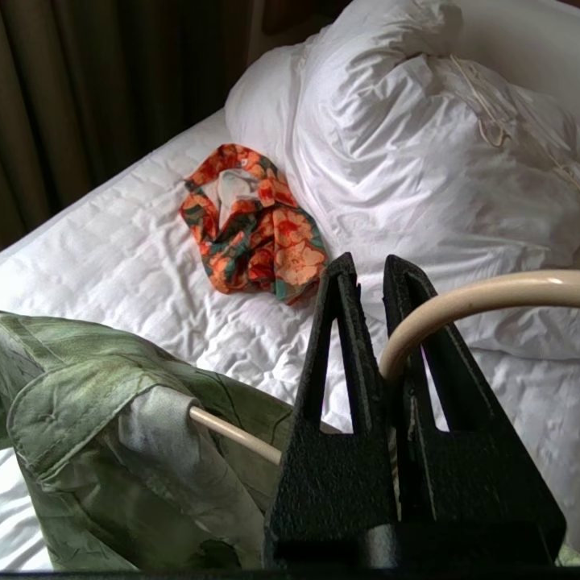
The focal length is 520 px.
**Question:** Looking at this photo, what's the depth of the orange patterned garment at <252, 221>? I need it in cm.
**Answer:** 102.4 cm

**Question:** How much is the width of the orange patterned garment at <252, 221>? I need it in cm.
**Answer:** 23.0 cm

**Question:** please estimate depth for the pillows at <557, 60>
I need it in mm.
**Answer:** 1223 mm

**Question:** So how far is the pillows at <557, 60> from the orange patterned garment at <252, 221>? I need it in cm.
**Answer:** 83.0 cm

